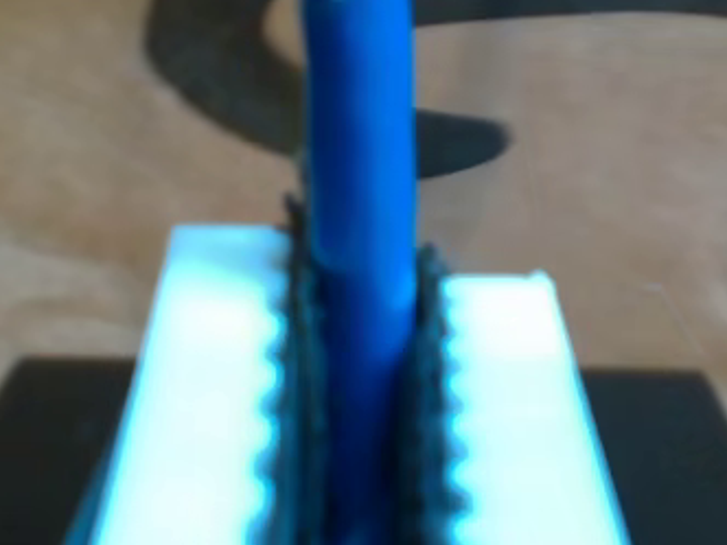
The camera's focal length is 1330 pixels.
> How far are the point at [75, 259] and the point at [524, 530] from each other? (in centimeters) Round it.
roughly 13 centimeters
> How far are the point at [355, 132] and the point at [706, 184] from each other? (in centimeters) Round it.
roughly 10 centimeters
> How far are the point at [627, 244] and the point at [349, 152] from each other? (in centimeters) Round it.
roughly 10 centimeters
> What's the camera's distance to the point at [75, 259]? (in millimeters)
Close to 194 millimeters.
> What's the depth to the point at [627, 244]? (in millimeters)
Close to 193 millimeters.
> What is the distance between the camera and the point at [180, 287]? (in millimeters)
104 millimeters from the camera.
